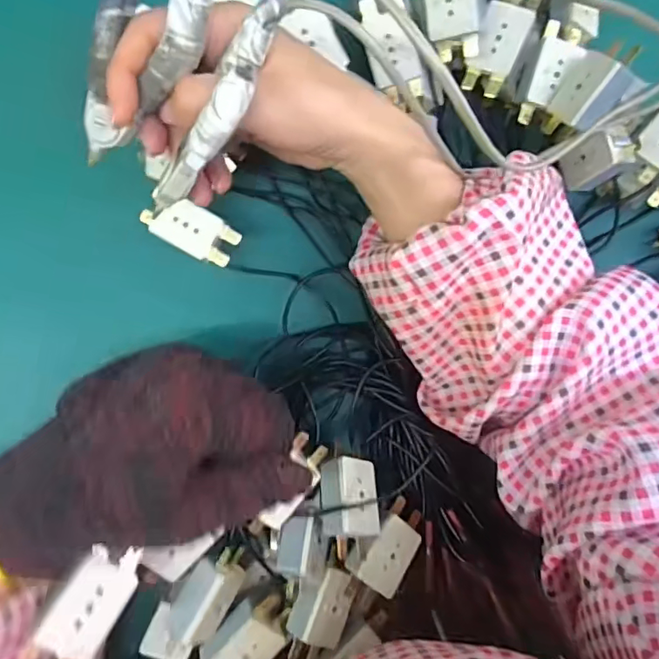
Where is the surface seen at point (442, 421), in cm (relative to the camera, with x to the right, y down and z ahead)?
(6.1, 4.8, 28.8)

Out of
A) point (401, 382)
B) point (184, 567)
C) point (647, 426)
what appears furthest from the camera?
point (401, 382)

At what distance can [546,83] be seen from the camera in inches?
11.83

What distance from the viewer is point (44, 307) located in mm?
1081

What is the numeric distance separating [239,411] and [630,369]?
20.0 cm

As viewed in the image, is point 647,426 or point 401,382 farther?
point 401,382

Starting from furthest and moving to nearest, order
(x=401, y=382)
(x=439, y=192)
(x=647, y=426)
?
(x=401, y=382) > (x=439, y=192) > (x=647, y=426)

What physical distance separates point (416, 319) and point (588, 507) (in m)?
0.113

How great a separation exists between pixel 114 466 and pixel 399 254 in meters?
0.156

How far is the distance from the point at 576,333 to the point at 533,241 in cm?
5.3

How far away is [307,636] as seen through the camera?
29.5 centimetres

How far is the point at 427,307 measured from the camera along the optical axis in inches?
10.26

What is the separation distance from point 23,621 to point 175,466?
94 mm

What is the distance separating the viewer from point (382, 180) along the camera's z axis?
265mm

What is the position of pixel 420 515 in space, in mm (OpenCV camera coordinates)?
(55, 110, 325)

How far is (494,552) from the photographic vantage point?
33.6 cm

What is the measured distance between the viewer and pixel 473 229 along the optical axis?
233 millimetres

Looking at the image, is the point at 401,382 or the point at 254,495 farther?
the point at 401,382

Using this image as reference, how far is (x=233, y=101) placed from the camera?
20.5 cm

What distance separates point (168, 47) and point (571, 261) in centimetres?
22.4

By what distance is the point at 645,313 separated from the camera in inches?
10.50

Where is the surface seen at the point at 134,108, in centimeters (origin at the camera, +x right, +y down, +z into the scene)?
(-8.6, -9.8, 23.0)

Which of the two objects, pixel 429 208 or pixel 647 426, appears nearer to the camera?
pixel 647 426
